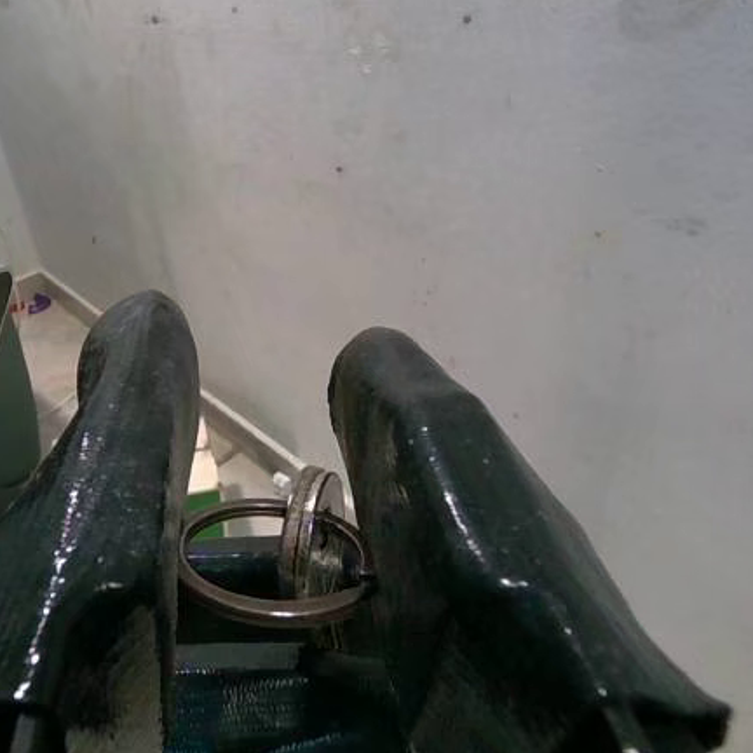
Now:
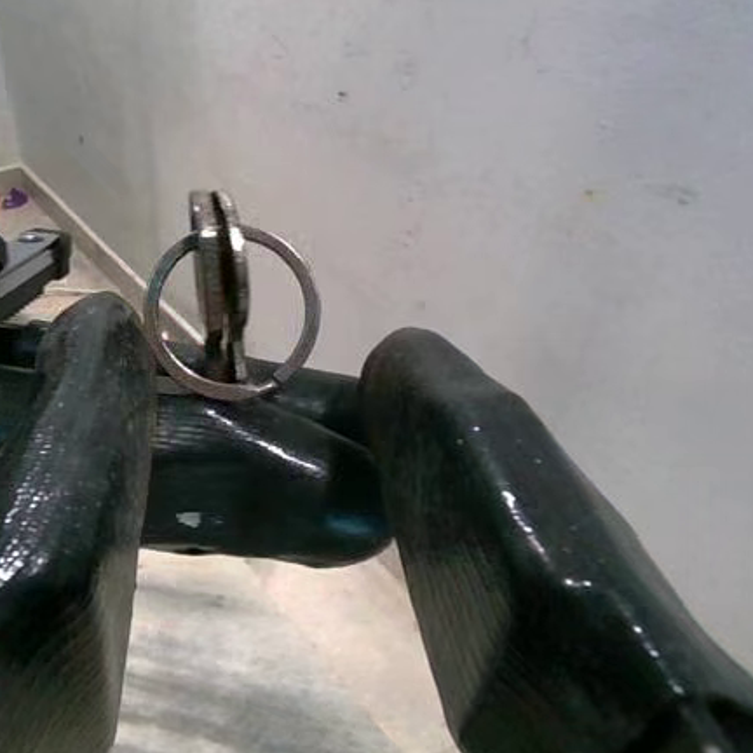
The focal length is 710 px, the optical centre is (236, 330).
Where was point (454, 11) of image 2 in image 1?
[433, 81]
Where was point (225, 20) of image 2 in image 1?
[216, 115]
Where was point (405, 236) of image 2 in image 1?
[423, 296]
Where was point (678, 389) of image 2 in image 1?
[728, 415]
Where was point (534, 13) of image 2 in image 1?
[510, 74]
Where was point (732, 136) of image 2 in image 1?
[728, 165]
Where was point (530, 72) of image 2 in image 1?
[517, 128]
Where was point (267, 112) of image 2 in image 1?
[269, 194]
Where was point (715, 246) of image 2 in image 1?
[734, 271]
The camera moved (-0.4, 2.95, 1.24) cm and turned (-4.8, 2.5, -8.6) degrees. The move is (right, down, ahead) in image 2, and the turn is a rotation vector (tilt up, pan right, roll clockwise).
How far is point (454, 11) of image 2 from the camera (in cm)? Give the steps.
Same point in image 1: (433, 81)
Lens distortion: small
With the camera's turn undone = (433, 81) rotated by (4.8, -2.5, 8.6) degrees = (446, 47)
Parallax in y = 47 - 11 = 36 px
Pixels from centre = 47 - 330 = -283 px
Depth = (focal length * move down - pixels from centre * move ahead) / parallax = (710 * 2.95 - (-283) * 1.24) / 36 = (2094.5 - (-350.92)) / 36 = 2445.42 / 36 = 67.9 cm
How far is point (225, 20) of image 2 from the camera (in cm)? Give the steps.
Same point in image 1: (216, 115)
Lens distortion: small
With the camera's turn undone = (216, 115) rotated by (4.8, -2.5, 8.6) degrees = (222, 45)
Parallax in y = 45 - 20 = 25 px
Pixels from centre = 45 - 330 = -285 px
Depth = (focal length * move down - pixels from centre * move ahead) / parallax = (710 * 2.95 - (-285) * 1.24) / 25 = (2094.5 - (-353.4)) / 25 = 2447.9 / 25 = 97.9 cm
